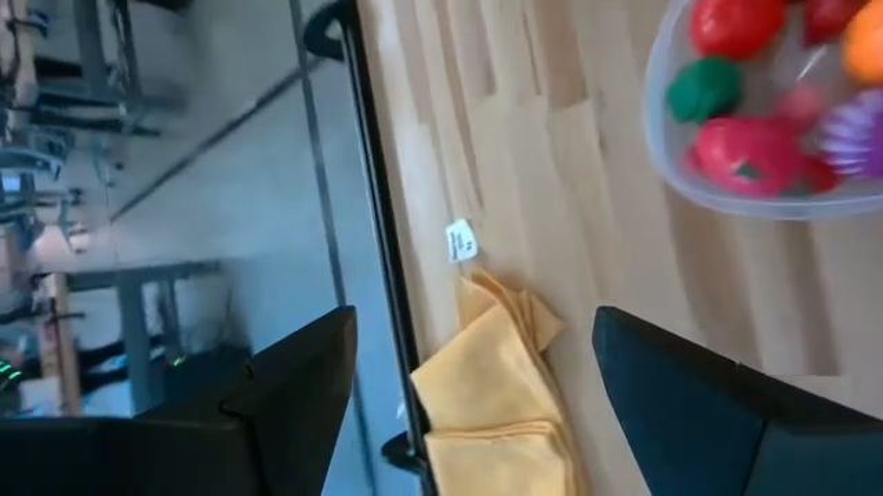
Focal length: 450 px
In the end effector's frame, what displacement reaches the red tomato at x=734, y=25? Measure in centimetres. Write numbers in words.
right seventeen centimetres, up nine centimetres, forward twenty-one centimetres
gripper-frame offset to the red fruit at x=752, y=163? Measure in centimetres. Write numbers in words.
right eighteen centimetres, up one centimetre, forward nineteen centimetres
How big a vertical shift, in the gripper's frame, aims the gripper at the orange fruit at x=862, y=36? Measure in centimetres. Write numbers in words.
up eight centimetres
